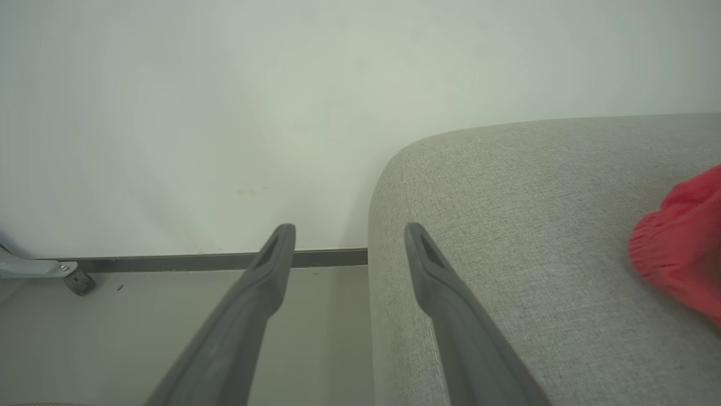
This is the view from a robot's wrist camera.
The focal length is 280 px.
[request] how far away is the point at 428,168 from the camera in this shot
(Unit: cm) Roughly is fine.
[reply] About 27 cm.
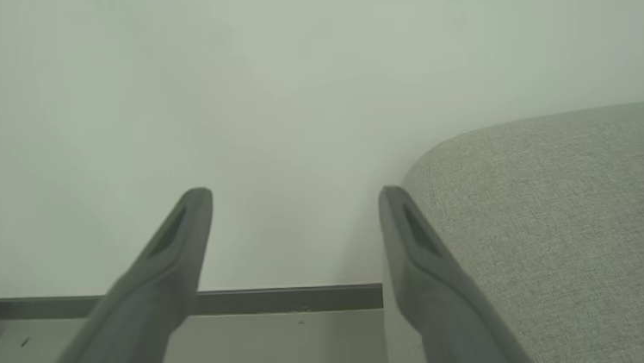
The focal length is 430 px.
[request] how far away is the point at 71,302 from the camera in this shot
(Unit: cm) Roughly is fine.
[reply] About 68 cm.
